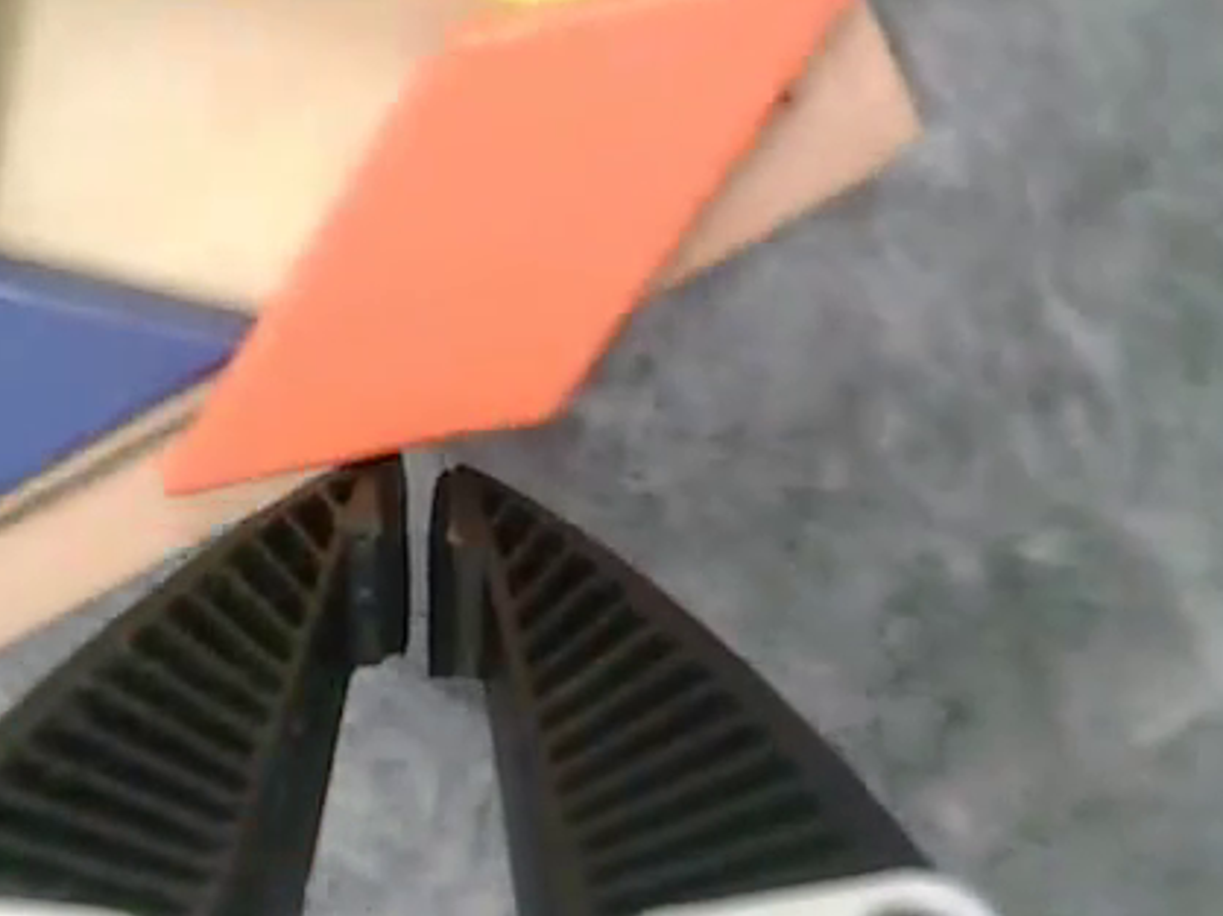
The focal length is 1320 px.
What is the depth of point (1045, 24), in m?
0.126
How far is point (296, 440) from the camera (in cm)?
11.5
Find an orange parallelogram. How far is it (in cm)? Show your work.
Pixel: (510, 220)
Edges: (389, 120), (635, 300)
Apparent size = √((635 − 389)² + (300 − 120)²) = 305 px
Real size ≈ 2.6 cm
Distance = focal length × real size / apparent size = 1320 × 2.6 / 305 = 11.3 cm
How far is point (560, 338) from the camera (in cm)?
11.4
